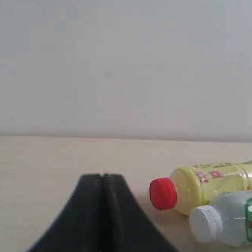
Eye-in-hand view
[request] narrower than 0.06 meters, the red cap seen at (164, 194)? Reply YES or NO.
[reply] YES
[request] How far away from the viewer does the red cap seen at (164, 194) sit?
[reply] 0.489 meters
